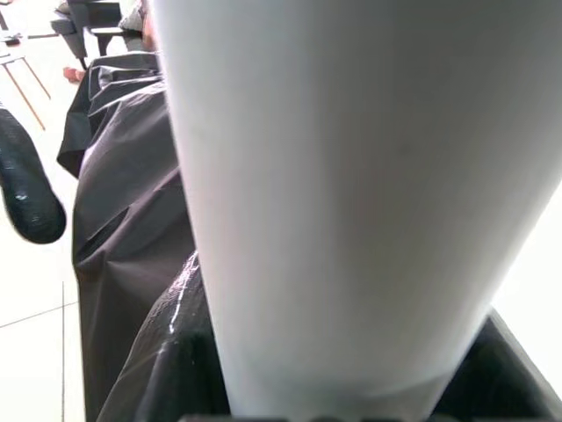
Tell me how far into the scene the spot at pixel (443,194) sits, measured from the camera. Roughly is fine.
About 4 centimetres.
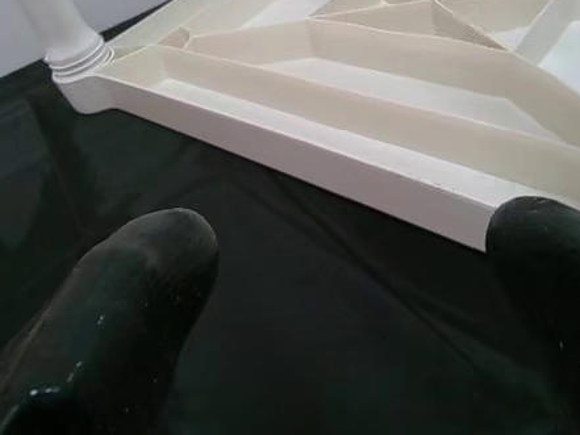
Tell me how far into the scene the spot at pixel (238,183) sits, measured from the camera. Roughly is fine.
About 32 centimetres.
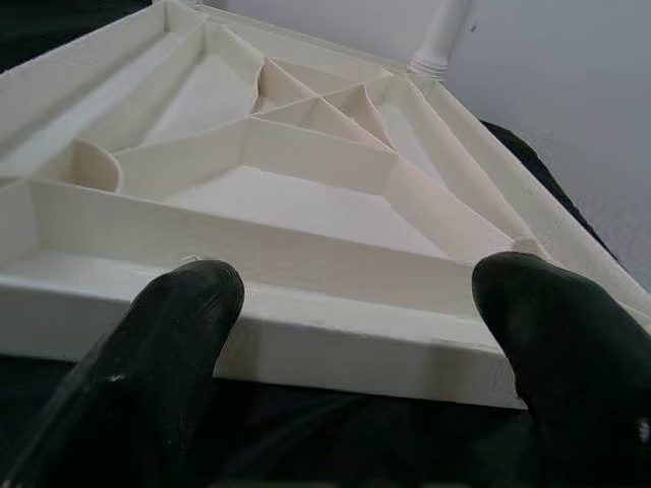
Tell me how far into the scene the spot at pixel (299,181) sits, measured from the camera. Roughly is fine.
About 23 centimetres.
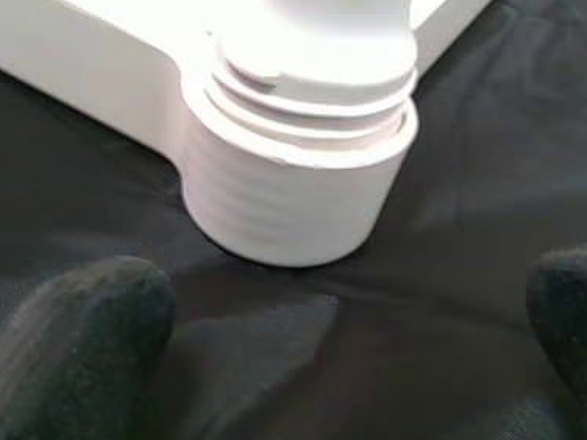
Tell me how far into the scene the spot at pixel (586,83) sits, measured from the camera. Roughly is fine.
About 21 centimetres.
